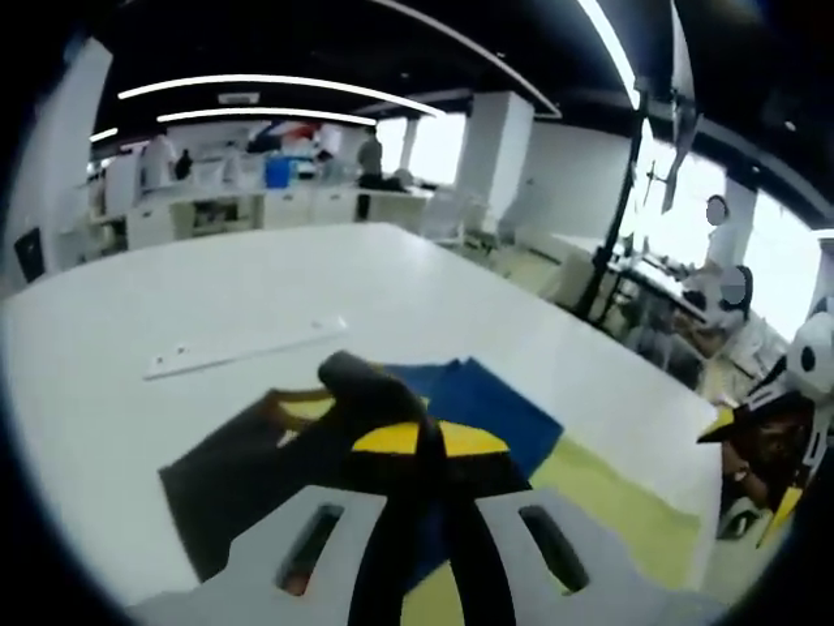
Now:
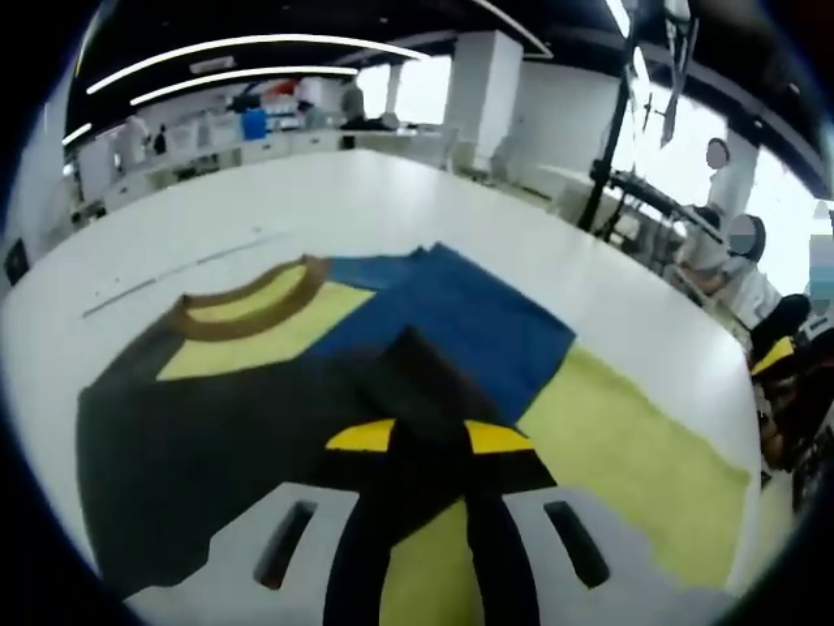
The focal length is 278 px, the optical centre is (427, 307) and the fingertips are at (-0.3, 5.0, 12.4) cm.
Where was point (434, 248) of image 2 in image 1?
[468, 362]
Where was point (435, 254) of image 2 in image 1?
[469, 368]
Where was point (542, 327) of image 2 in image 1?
[541, 426]
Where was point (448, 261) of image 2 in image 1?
[478, 374]
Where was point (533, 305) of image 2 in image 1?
[536, 410]
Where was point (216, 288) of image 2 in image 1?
[297, 385]
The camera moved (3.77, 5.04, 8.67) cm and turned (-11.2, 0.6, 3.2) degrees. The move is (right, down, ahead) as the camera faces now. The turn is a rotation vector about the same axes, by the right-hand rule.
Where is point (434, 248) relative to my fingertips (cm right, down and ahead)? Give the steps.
Match in image 1: (468, 362)
Lens distortion: small
Corrected for the turn = (468, 362) rotated by (11.2, -0.6, -3.2) degrees = (466, 305)
Parallax in y = 305 - 248 = 57 px
Pixels from centre = 305 - 307 = -2 px
Depth = (focal length * move down - pixels from centre * move ahead) / parallax = (278 * 5.04 - (-2) * 8.67) / 57 = (1401.12 - (-17.34)) / 57 = 1418.46 / 57 = 24.9 cm
Right of the camera = (x - centre x) * depth / focal length = (434 - 427) * 24.9 / 278 = 0.6 cm
Down from the camera = (y - centre y) * depth / focal length = (248 - 307) * 24.9 / 278 = -5.3 cm
From the fingertips = (right, down, depth) - fingertips = (0.6, -5.3, 24.9) - (-0.3, 5.0, 12.4) = (0.9, -10.3, 12.5) cm
Between the fingers? no
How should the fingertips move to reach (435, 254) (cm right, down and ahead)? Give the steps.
Match in image 1: (469, 368)
Lens distortion: small
Corrected for the turn = (469, 368) rotated by (11.2, -0.6, -3.2) degrees = (467, 310)
Parallax in y = 310 - 254 = 56 px
Pixels from centre = 310 - 307 = 3 px
Depth = (focal length * move down - pixels from centre * move ahead) / parallax = (278 * 5.04 - 3 * 8.67) / 56 = (1401.12 - 26.01) / 56 = 1375.11 / 56 = 24.6 cm
Right of the camera = (x - centre x) * depth / focal length = (435 - 427) * 24.6 / 278 = 0.7 cm
Down from the camera = (y - centre y) * depth / focal length = (254 - 307) * 24.6 / 278 = -4.7 cm
From the fingertips = (right, down, depth) - fingertips = (0.7, -4.7, 24.6) - (-0.3, 5.0, 12.4) = (1.0, -9.7, 12.2) cm
Between the fingers? no
